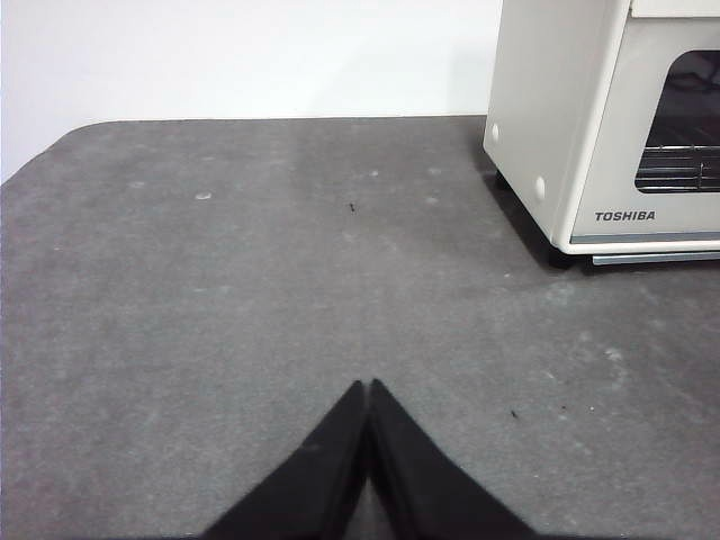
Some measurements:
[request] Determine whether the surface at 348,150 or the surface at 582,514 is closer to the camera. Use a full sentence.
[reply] Weighing the surface at 348,150 against the surface at 582,514 for camera distance, the nearer is the surface at 582,514.
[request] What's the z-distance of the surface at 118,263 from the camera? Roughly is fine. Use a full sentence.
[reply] From the viewpoint of this photo, the surface at 118,263 is 40 cm away.
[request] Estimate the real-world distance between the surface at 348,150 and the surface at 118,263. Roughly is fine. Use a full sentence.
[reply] The surface at 348,150 and the surface at 118,263 are 31 cm apart.
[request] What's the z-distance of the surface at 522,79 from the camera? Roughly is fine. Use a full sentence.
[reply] The estimated depth of the surface at 522,79 from the camera is 41 cm.
